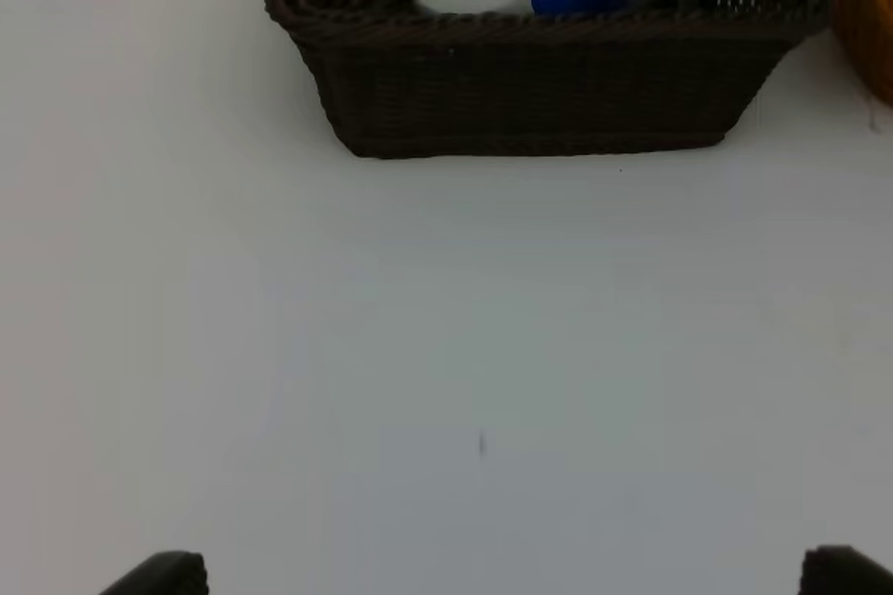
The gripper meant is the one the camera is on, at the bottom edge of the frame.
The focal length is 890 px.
**Question:** In the wrist view, how should the gripper be shifted to sit in line with the dark basket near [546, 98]? Answer in centimetres. Return JSON. Use signs: + is right and up.
**Answer:** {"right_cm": 3.6, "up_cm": 1.4}

**Question:** How far is it, along the gripper's heading, from the fingertips to the dark basket? Answer in centimetres. Return JSON.
**Answer:** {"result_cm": 41.6}

